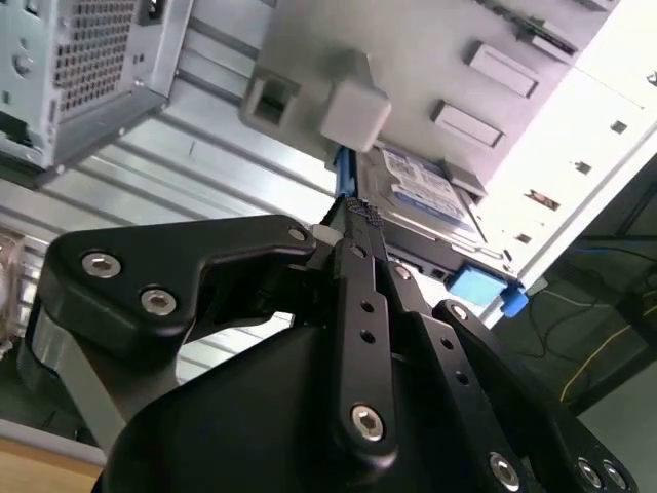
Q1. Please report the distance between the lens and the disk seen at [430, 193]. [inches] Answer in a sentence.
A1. Seen from the camera, the disk seen at [430, 193] lies at a depth of 10.7 inches.

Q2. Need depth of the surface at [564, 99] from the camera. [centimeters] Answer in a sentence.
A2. The estimated depth of the surface at [564, 99] from the camera is 32.3 centimeters.

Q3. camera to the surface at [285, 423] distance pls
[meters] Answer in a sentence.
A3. Relative to the camera, the surface at [285, 423] sits at a depth of 0.066 meters.

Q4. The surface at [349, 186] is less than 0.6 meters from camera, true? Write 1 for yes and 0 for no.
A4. 1

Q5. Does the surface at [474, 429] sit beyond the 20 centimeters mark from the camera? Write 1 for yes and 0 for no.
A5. 0

